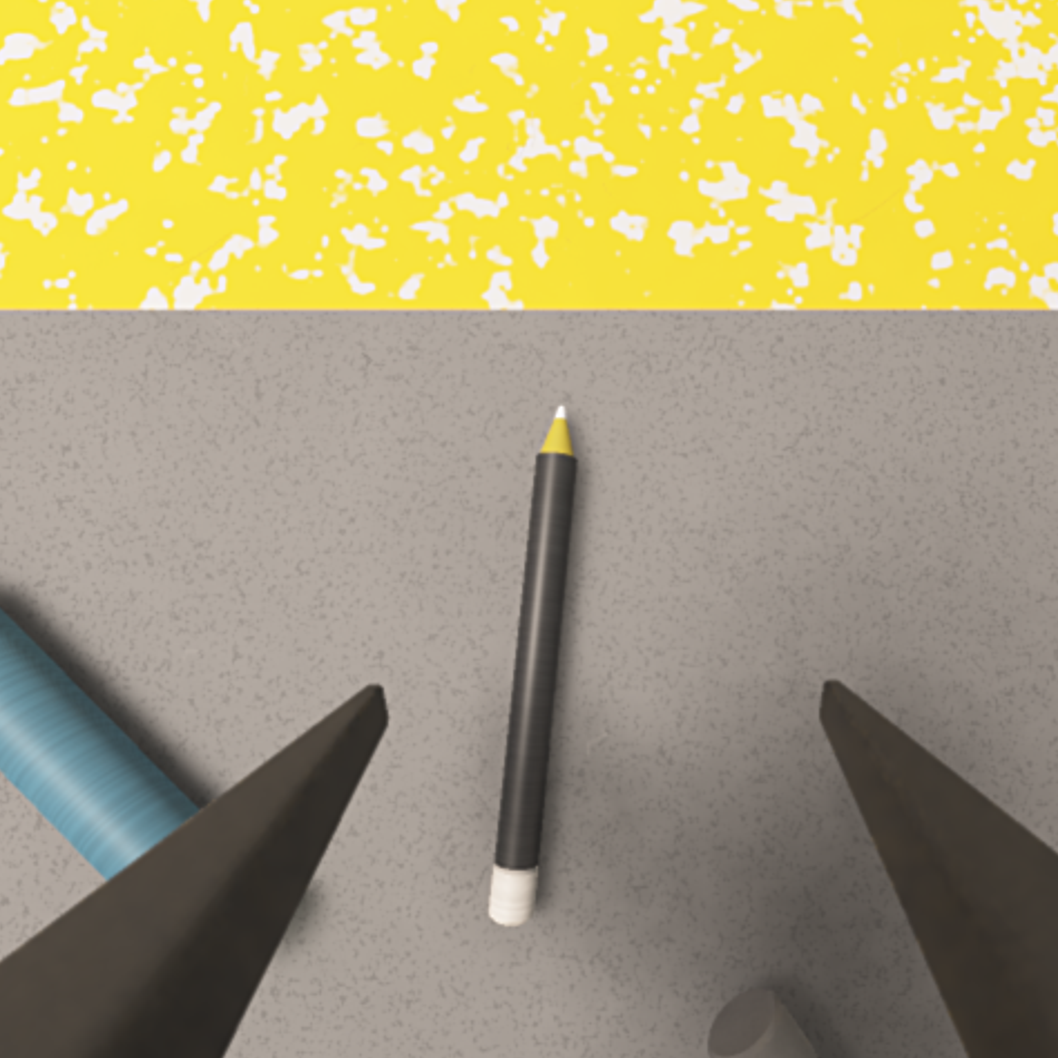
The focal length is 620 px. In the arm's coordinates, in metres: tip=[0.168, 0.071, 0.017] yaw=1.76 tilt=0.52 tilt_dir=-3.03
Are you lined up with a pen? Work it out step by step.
Pen: pixel (534, 679)
Spot straight below the gripper: (600, 680)
Gap right in the picture ~ -0.013 m
Gap up in the picture ~ 0.000 m
Picture right, in the arm's axes = (cos(yaw), sin(yaw)) = (cos(1.76), sin(1.76)) = (-0.188, 0.982)
Picture up, in the arm's axes = (-sin(yaw), cos(yaw)) = (-0.982, -0.188)
Move = gap right * picture right + gap up * picture up = -0.013 * (-0.188, 0.982) + 0.000 * (-0.982, -0.188) = (0.002, -0.013) m
Goal = tip + move = (0.168, 0.071) + (0.002, -0.013) = (0.170, 0.058) m
Distance to move = sqrt(0.002**2 + (-0.013)**2) = 0.013 m
Lined up (within 0.02 m)? 0.013 < 0.02, so yes
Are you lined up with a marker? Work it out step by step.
Marker: pixel (72, 755)
Spot straight below the gripper: (600, 680)
Gap right in the picture ~ -0.100 m
Gap up in the picture ~ -0.011 m
Picture right, in the arm's axes = (cos(yaw), sin(yaw)) = (cos(1.76), sin(1.76)) = (-0.188, 0.982)
Picture up, in the arm's axes = (-sin(yaw), cos(yaw)) = (-0.982, -0.188)
Move = gap right * picture right + gap up * picture up = -0.100 * (-0.188, 0.982) + (-0.011) * (-0.982, -0.188) = (0.030, -0.096) m
Goal = tip + move = (0.168, 0.071) + (0.030, -0.096) = (0.198, -0.025) m
Distance to move = sqrt(0.030**2 + (-0.096)**2) = 0.101 m
Lined up (within 0.02 m)? 0.101 >= 0.02, so no
